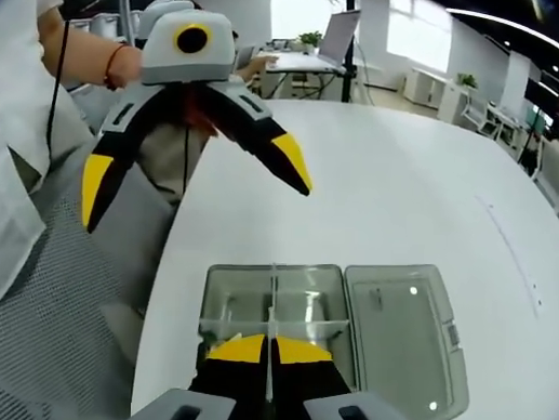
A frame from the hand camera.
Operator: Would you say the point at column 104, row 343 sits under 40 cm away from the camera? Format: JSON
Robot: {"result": true}
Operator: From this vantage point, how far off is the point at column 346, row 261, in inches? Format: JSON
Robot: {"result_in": 10}
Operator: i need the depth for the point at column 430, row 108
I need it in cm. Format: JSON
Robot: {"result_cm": 354}
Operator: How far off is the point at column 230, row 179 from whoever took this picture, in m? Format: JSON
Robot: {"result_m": 0.35}
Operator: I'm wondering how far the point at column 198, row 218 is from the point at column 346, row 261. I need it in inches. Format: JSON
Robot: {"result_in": 8}
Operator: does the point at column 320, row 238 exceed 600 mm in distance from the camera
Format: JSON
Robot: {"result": false}
